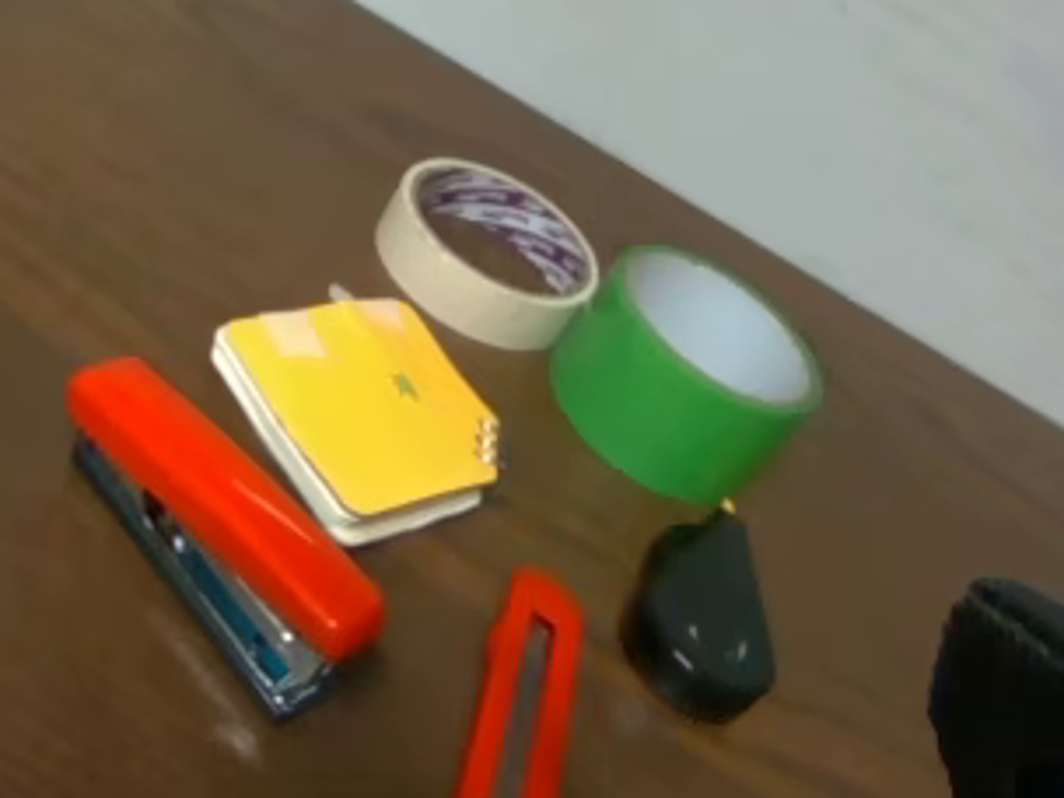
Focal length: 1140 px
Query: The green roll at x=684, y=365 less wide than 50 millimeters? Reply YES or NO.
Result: NO.
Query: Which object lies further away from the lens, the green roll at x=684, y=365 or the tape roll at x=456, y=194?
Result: The tape roll.
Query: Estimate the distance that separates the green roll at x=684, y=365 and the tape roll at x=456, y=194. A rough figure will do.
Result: 14 centimeters.
